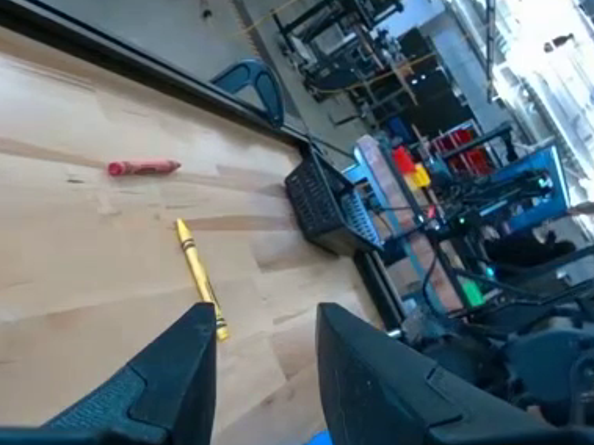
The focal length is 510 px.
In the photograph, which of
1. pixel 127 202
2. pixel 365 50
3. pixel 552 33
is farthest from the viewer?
pixel 365 50

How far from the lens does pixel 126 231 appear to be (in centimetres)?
31.1

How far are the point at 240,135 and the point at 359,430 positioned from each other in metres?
0.544

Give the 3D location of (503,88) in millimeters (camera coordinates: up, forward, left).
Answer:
(1119, 4564, -1709)

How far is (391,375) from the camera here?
74 millimetres

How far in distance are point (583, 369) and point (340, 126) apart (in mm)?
4748

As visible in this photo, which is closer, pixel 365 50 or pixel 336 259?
pixel 336 259

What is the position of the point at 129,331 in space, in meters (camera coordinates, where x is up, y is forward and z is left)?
(-0.060, 0.270, 0.093)

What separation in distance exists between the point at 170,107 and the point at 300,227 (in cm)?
23.6

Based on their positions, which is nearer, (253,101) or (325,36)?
(253,101)

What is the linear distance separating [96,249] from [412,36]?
193.98 inches

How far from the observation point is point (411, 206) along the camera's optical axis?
6.488 feet

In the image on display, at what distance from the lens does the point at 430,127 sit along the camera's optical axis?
4782mm

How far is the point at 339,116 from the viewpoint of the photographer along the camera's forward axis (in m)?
5.081

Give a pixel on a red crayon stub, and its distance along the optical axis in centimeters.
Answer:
(143, 166), 35.7 centimeters

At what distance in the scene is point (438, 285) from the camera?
188.3 cm

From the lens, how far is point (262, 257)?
1.593 ft

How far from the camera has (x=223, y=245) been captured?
422mm
